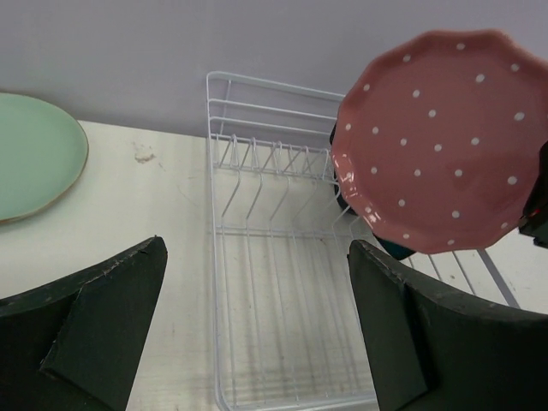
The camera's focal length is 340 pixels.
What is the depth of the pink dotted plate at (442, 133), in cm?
29.1
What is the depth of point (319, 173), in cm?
53.2
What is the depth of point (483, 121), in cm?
27.7
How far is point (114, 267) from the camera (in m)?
0.11
